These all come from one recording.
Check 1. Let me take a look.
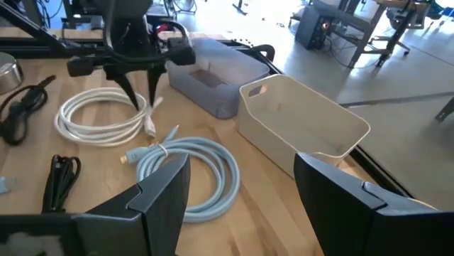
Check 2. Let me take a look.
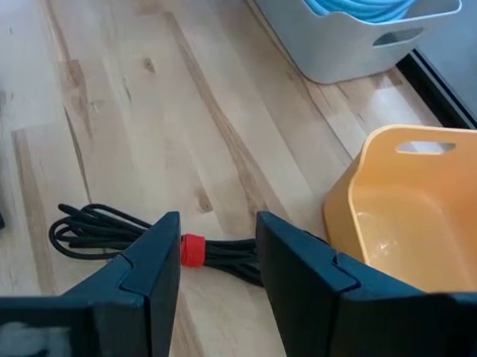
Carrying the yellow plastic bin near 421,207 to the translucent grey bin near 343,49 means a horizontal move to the left in the frame.
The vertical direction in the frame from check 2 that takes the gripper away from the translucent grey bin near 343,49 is down.
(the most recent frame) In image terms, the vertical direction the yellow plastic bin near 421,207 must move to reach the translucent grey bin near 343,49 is up.
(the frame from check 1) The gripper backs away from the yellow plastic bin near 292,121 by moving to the left.
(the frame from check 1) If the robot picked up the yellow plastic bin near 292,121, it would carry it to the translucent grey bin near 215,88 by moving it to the left in the frame.
